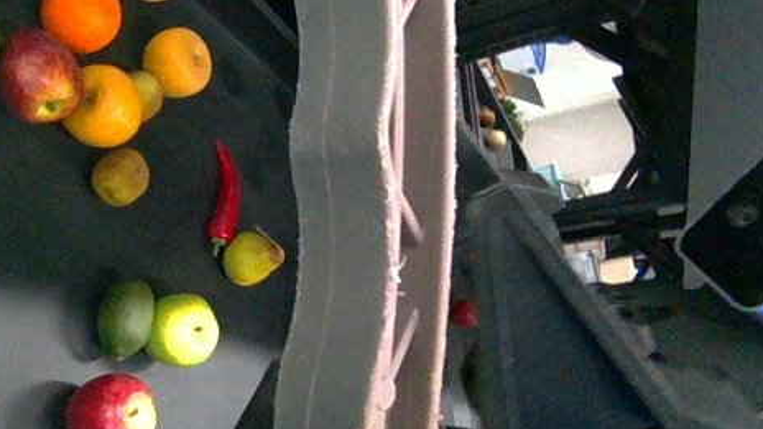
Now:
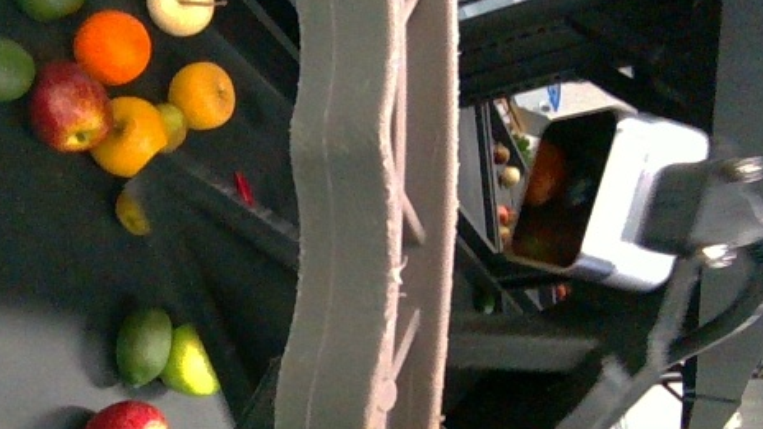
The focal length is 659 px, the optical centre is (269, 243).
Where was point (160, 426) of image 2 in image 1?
[144, 398]
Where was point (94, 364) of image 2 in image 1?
[76, 338]
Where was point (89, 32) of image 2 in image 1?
out of view
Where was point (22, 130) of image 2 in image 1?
out of view
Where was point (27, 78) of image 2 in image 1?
out of view
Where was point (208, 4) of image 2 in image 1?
out of view
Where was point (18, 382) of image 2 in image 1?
out of view
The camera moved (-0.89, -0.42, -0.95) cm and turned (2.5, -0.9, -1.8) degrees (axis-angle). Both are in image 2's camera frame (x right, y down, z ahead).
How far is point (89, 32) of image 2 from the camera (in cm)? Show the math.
Same point in image 1: out of view, so can't triangulate
Estimated depth: about 66.2 cm
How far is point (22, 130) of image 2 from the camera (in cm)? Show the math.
Same point in image 1: out of view, so can't triangulate
Estimated depth: about 60.7 cm
